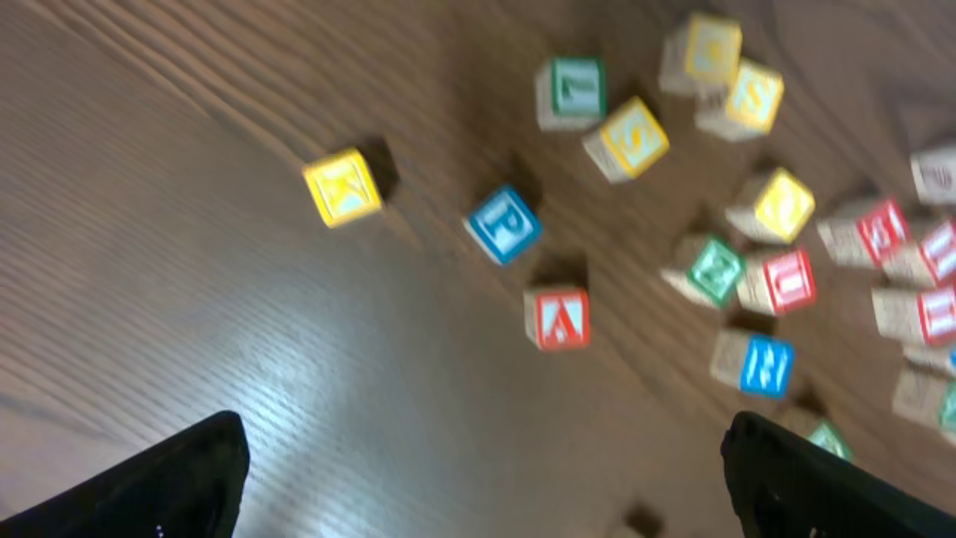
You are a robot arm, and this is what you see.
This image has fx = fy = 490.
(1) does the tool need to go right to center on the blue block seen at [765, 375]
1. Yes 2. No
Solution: 1.
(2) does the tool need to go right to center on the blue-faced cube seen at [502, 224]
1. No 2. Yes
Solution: 2.
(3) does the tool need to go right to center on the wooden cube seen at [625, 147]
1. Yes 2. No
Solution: 1.
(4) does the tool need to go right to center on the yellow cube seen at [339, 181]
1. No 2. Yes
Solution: 1.
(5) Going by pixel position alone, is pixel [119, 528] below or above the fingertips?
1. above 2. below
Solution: 2.
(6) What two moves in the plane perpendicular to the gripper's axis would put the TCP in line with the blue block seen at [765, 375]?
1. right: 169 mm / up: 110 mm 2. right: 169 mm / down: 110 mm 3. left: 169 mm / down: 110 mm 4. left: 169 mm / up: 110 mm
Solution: 2.
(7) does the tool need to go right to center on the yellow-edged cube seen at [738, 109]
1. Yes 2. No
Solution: 1.
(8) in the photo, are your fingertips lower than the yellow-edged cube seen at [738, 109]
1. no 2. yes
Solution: 2.
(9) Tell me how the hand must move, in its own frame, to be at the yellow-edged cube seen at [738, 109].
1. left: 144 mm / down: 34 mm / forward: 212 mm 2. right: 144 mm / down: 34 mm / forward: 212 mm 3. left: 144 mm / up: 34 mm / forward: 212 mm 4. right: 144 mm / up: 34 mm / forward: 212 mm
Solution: 4.
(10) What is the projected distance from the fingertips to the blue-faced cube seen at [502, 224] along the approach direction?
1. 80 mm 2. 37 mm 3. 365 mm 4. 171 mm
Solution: 4.
